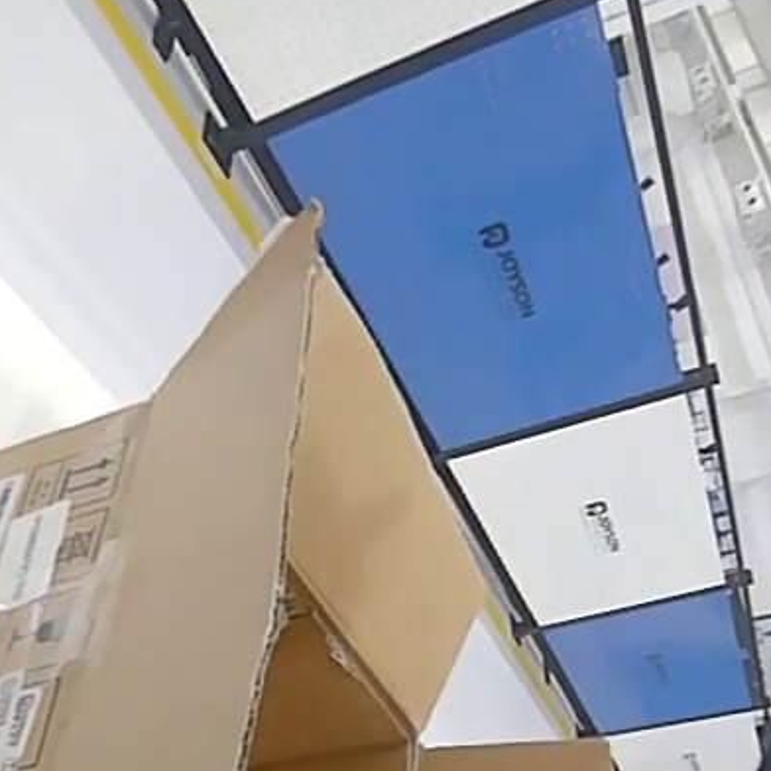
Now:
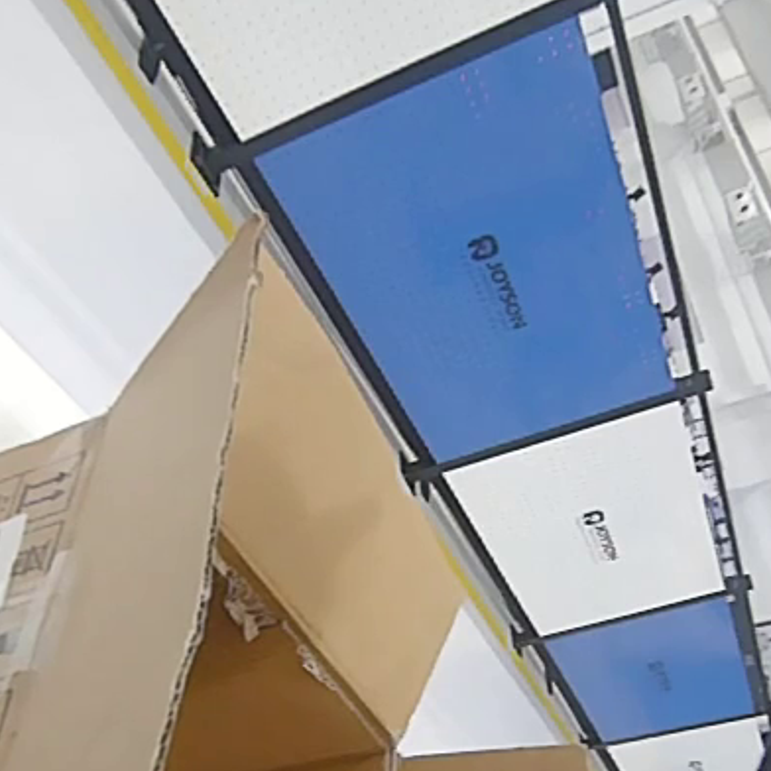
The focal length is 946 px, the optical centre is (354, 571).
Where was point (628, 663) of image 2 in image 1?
[626, 655]
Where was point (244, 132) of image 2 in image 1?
[258, 113]
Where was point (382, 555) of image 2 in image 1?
[409, 547]
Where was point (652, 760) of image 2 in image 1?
[646, 751]
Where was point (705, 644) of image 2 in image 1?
[703, 637]
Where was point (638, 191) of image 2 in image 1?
[648, 181]
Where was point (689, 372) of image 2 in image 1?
[696, 365]
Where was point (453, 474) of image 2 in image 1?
[457, 462]
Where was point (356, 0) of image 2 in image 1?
out of view
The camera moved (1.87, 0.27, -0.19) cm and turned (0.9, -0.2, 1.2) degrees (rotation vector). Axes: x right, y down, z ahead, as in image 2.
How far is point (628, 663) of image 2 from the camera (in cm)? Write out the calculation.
Same point in image 1: (626, 655)
Lens distortion: small
Corrected for the turn = (626, 655) rotated by (-0.9, 0.2, -1.2) degrees = (632, 664)
Disparity in x = 632 - 628 = 4 px, too small to triangulate
Depth by eye ≈ 443.3 cm
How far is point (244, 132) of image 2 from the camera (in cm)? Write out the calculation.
Same point in image 1: (258, 113)
Lens distortion: small
Corrected for the turn = (258, 113) rotated by (-0.9, 0.2, -1.2) degrees = (253, 133)
Disparity in x = 253 - 244 = 9 px, too small to triangulate
Depth by eye ≈ 250.3 cm
